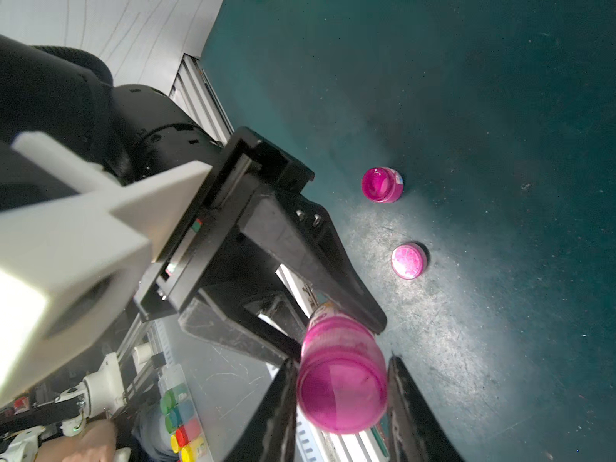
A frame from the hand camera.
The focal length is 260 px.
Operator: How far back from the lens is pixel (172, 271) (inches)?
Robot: Measured from the camera, pixel (172, 271) is 5.0 in away.
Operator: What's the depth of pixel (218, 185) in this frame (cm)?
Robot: The camera is separated from pixel (218, 185) by 12.2 cm.
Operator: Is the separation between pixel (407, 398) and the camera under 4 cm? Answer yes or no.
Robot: No.
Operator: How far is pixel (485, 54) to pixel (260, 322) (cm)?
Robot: From pixel (485, 54) to pixel (260, 322) it is 26.1 cm.
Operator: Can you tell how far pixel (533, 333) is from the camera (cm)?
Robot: Measured from the camera, pixel (533, 333) is 19.0 cm away.
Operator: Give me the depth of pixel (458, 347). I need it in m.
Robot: Relative to the camera, pixel (458, 347) sits at a depth of 0.227 m.
